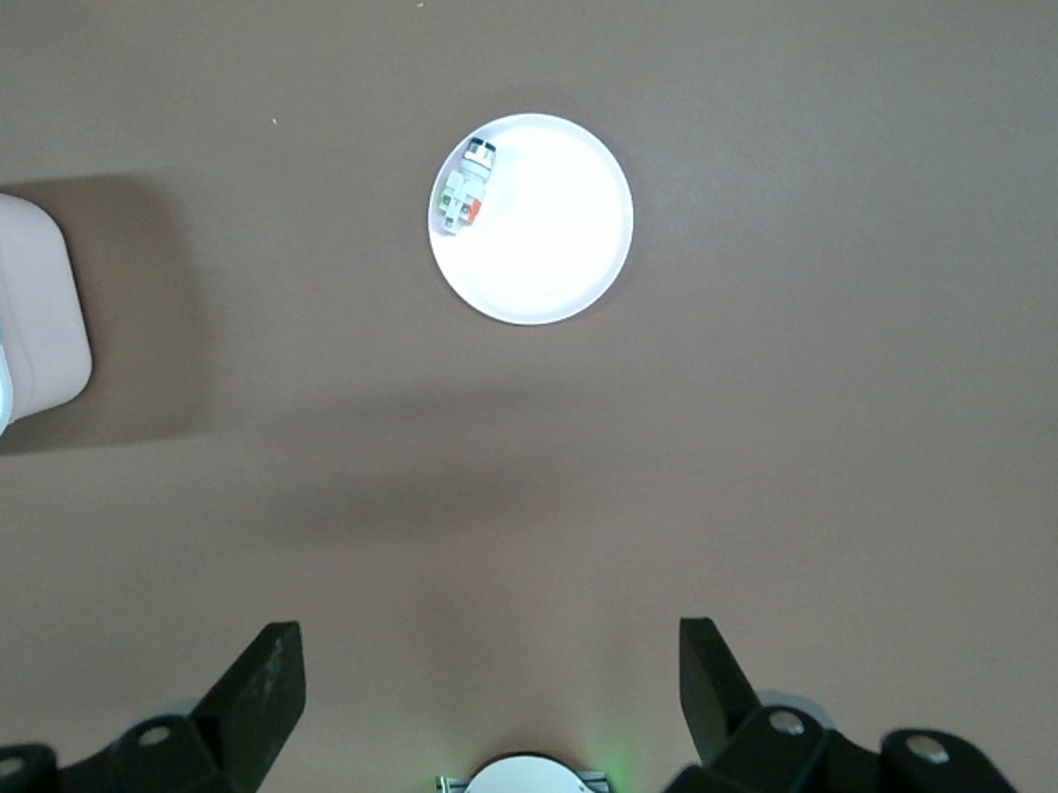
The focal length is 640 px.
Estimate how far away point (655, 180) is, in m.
0.58
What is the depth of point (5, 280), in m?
0.51
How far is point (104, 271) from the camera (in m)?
0.62
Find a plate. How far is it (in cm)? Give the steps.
Position in the image: (541, 251)
Endpoints: (530, 114), (530, 324)
Span in pixels = 324 − 114 = 210 px
Actual span ≈ 18.7 cm
Depth = focal length × actual span ÷ span in pixels = 640 × 18.7 ÷ 210 = 57.0 cm
